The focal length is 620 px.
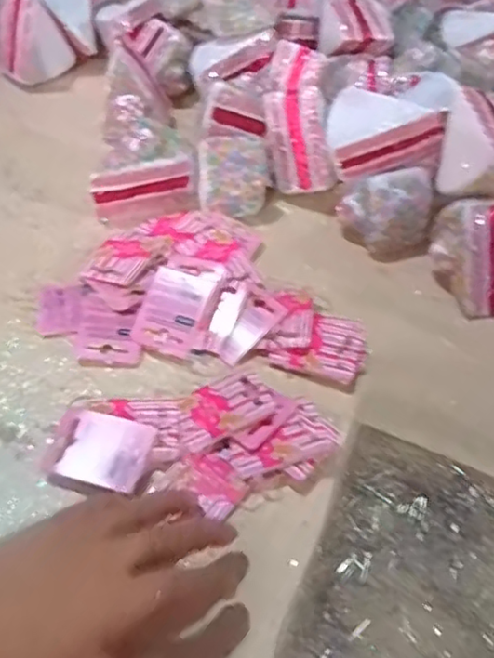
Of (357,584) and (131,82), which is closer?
(357,584)

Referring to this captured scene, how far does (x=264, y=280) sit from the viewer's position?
507 millimetres

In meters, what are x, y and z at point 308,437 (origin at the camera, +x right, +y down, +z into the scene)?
(0.040, 0.070, 0.400)

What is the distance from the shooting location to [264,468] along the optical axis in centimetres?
38.9

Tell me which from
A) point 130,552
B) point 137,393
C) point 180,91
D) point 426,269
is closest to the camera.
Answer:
point 130,552

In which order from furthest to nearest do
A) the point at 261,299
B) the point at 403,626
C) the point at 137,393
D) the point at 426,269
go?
the point at 426,269 > the point at 261,299 > the point at 137,393 > the point at 403,626

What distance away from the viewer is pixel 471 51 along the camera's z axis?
684mm

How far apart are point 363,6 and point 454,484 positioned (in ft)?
1.659

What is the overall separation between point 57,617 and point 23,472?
5.23 inches

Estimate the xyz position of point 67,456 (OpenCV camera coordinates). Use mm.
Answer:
(-113, 81, 391)

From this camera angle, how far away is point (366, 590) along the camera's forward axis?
1.172 feet

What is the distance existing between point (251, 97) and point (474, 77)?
0.896 feet

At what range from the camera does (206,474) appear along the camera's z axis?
0.393 meters

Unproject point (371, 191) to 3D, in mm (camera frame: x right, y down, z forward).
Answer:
(103, -113, 506)

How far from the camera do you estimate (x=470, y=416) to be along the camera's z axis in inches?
17.72

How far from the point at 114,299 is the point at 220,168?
0.478 ft

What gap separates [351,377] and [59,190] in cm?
31.1

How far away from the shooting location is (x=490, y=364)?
0.480 metres

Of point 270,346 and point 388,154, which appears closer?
point 270,346

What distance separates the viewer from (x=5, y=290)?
47.7 centimetres

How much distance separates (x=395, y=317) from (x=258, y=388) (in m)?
0.149

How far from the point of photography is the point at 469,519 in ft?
1.268
